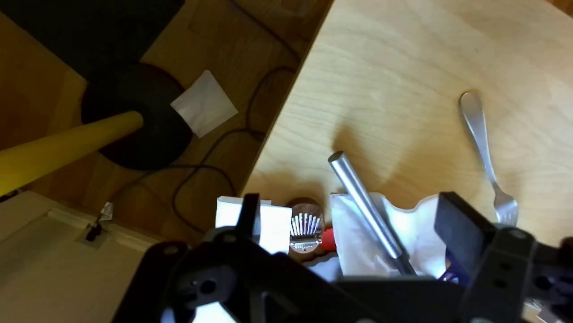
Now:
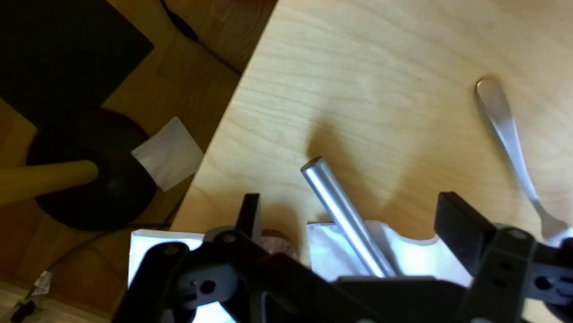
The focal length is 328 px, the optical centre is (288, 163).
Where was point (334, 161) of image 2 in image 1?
[351, 153]
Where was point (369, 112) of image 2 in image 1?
[378, 118]
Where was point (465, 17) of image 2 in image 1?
[457, 46]
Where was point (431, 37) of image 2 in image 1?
[429, 62]
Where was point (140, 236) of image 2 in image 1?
[222, 201]
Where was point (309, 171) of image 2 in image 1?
[334, 162]
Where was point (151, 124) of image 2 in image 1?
[185, 76]
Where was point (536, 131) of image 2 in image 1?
[503, 130]
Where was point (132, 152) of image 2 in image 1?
[171, 104]
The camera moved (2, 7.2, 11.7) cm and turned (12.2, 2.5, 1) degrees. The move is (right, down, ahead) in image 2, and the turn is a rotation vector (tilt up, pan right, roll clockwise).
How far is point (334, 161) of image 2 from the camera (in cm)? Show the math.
In image 1: (351, 153)
Lens distortion: small
Corrected for the turn = (351, 153) rotated by (-12.2, -2.5, -1) degrees = (338, 222)
Parallax in y = 222 − 161 = 61 px
Pixels from centre = 222 − 163 = 59 px
Depth = (focal length × move down − pixels from centre × move ahead) ÷ parallax = (328 × 7.2 − 59 × 11.7) ÷ 61 = (2361.6 − 690.3) ÷ 61 = 1671.3 ÷ 61 = 27.4 cm
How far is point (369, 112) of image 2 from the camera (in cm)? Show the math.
In image 1: (378, 118)
Lens distortion: small
Corrected for the turn = (378, 118) rotated by (-12.2, -2.5, -1) degrees = (362, 187)
Parallax in y = 187 − 112 = 75 px
Pixels from centre = 187 − 163 = 24 px
Depth = (focal length × move down − pixels from centre × move ahead) ÷ parallax = (328 × 7.2 − 24 × 11.7) ÷ 75 = (2361.6 − 280.8) ÷ 75 = 2080.8 ÷ 75 = 27.7 cm
